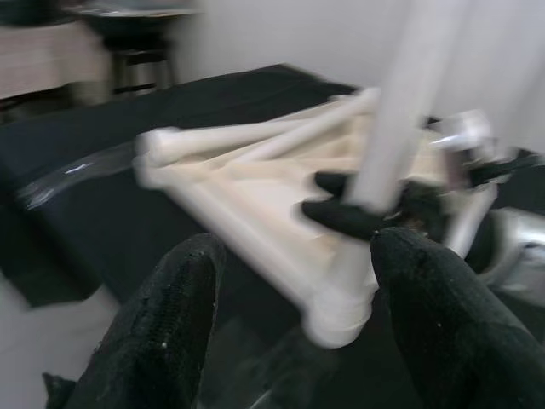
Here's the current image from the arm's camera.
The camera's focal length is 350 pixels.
Find the distance between the point at 273,176 and the camera.
Options: 94.6 centimetres | 16.0 centimetres | 28.9 centimetres | 52.3 centimetres
52.3 centimetres
Tell me the distance between the camera and the point at 243,106.
Options: 39.0 centimetres | 80.7 centimetres
80.7 centimetres
What is the depth value of the point at 211,302?
Options: 5.9 centimetres | 8.7 centimetres | 4.0 centimetres
8.7 centimetres
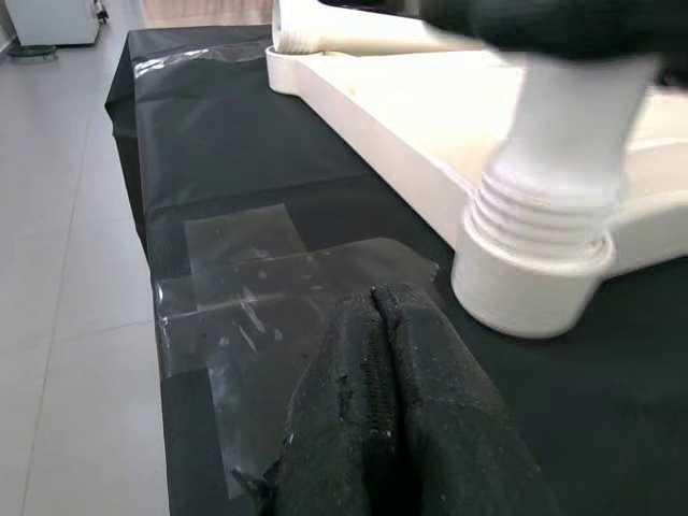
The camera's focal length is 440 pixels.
Find the distance between the point at 453,201 and the camera.
Options: 22.5 centimetres | 76.2 centimetres | 41.4 centimetres | 140.1 centimetres
22.5 centimetres
Tell me the distance between the camera and the point at 238,97.
Options: 73.3 centimetres | 40.1 centimetres
40.1 centimetres
What is the depth value of the point at 276,346?
Options: 5.9 centimetres | 18.3 centimetres | 10.4 centimetres
18.3 centimetres
